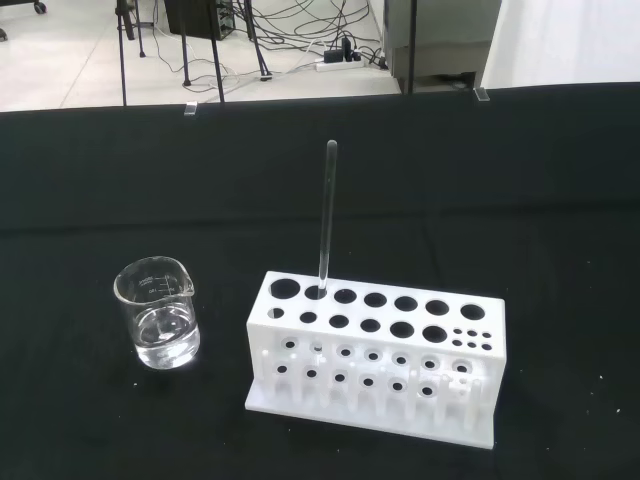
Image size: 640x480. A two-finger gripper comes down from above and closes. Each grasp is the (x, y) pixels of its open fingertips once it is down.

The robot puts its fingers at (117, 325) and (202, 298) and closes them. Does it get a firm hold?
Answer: Yes

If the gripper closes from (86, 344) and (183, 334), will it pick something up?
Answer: No

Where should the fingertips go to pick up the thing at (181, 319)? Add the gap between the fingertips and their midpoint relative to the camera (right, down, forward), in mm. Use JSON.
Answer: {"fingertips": [[109, 313], [201, 286]], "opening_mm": 89, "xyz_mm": [-164, 58, 602]}

